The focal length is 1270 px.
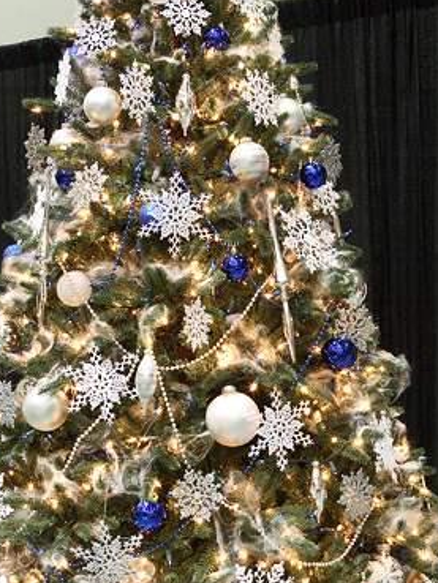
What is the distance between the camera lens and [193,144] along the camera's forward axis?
189cm

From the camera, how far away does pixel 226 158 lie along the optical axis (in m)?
1.90

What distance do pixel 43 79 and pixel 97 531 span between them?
2931mm

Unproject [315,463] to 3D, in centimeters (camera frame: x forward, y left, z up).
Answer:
(185, -14, -25)

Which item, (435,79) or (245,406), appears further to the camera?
(435,79)

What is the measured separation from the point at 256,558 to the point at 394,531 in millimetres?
249

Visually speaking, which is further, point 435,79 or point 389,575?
point 435,79

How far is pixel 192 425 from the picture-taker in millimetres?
1801

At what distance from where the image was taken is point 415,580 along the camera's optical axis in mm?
1990

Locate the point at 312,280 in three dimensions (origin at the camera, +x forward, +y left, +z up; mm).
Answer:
(1906, -140, 17)

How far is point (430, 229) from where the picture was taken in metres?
3.61

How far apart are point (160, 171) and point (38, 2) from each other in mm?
3268

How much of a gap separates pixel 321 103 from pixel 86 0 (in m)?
1.92

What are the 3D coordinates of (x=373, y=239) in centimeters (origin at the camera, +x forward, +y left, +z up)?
(375, -46, 15)

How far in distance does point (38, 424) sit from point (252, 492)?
1.05ft

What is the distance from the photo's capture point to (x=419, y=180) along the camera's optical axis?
365 centimetres

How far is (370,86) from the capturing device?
12.2ft

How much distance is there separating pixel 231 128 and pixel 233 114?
0.02 metres

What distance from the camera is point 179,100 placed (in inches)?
74.4

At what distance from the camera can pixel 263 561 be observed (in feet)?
5.82

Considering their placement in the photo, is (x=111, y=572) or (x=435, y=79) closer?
(x=111, y=572)
